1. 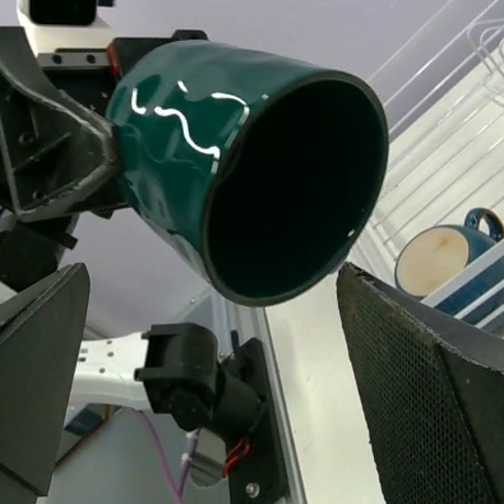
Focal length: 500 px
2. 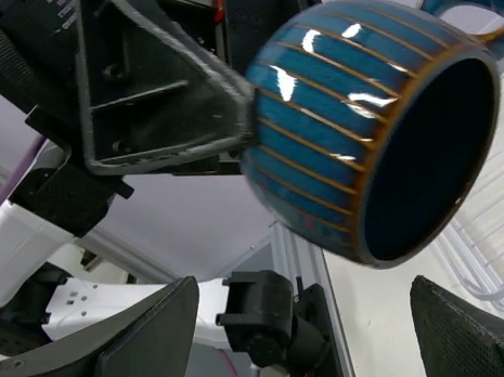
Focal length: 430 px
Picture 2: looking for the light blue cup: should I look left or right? right
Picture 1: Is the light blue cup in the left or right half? right
